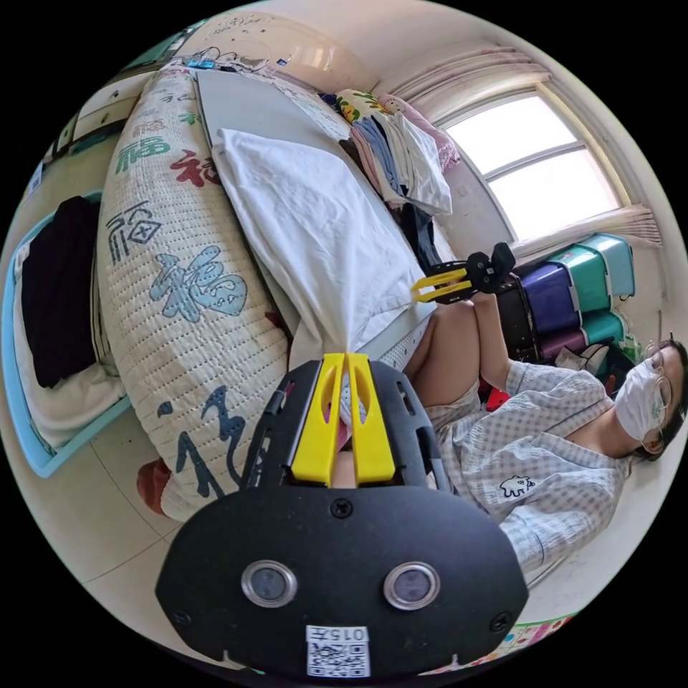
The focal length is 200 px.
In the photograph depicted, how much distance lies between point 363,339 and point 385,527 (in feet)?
0.877

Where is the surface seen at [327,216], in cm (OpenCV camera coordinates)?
(-3.3, -22.9, 29.8)

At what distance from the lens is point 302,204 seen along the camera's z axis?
0.267 metres

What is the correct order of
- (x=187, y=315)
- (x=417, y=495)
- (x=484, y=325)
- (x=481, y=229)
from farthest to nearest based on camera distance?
(x=481, y=229) → (x=484, y=325) → (x=187, y=315) → (x=417, y=495)

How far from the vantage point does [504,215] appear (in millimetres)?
1386

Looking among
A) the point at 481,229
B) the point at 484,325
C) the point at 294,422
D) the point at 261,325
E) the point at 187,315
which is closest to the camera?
the point at 294,422

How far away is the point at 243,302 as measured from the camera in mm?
201

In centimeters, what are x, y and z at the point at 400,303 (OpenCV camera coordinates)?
(11.4, -10.1, 41.2)

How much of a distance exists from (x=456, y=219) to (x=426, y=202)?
149.5 cm

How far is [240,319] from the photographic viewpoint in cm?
19.5

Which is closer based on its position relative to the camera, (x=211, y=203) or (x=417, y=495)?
(x=417, y=495)

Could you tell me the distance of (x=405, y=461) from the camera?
6.3 cm

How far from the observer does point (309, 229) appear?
0.264 meters

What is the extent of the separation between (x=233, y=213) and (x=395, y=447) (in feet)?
1.074

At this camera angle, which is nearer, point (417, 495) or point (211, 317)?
point (417, 495)

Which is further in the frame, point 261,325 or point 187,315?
point 261,325

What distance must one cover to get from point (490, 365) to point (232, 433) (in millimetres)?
699

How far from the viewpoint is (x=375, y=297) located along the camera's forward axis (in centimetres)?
34.6

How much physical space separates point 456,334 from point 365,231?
40.9 centimetres

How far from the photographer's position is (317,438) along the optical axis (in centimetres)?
7.2

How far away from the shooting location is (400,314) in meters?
0.406

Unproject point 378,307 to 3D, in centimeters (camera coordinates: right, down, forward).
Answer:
(5.6, -7.8, 34.8)

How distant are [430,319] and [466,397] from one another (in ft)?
0.942
